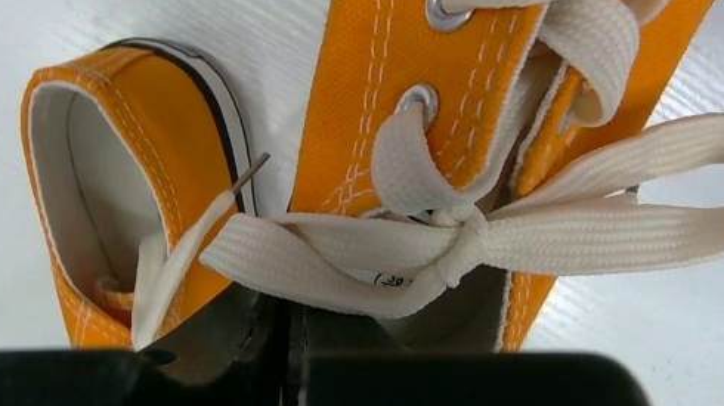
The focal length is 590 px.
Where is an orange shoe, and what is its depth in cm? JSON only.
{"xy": [130, 126], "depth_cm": 16.7}
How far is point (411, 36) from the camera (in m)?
0.10
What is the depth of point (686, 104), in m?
0.20
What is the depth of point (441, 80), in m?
0.10
